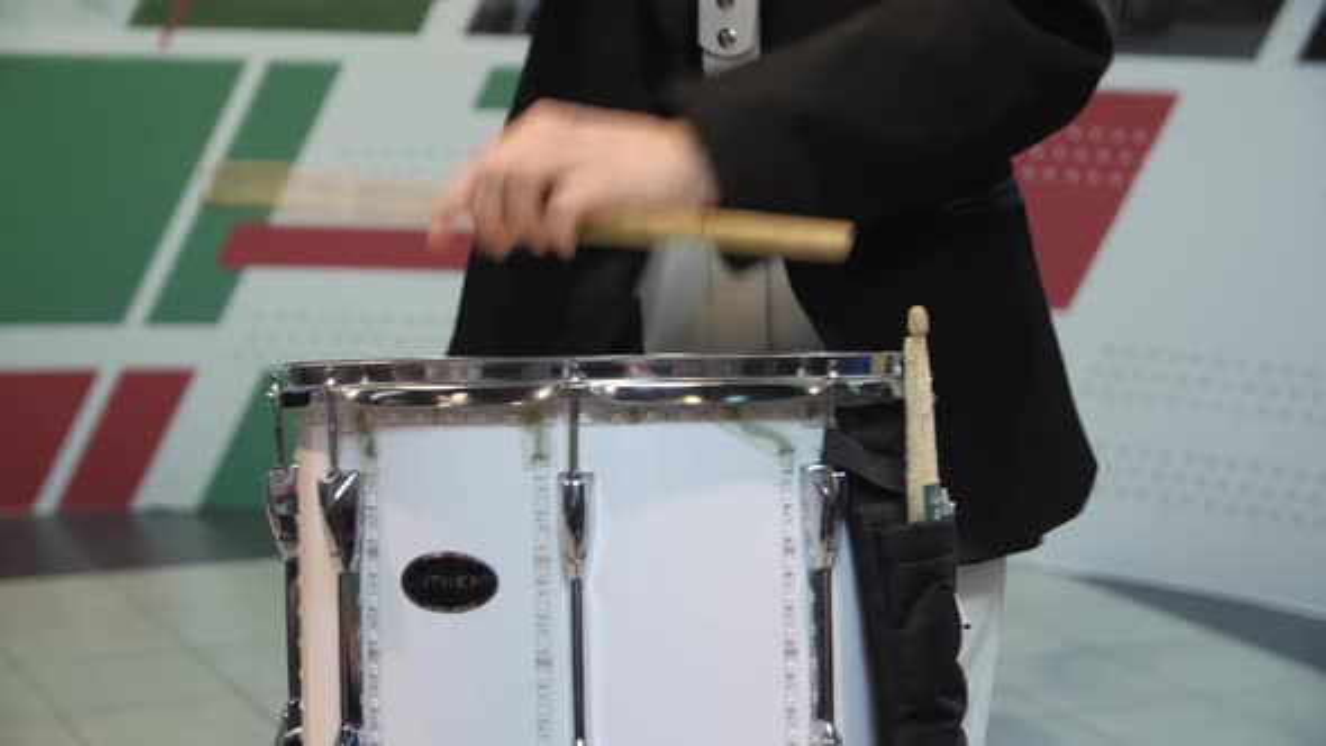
Euclidean the drum lug at (576, 522)–the wooden drumstick at (596, 230) ... 0.2 m
the wooden drumstick at (596, 230) length ... 0.4 m
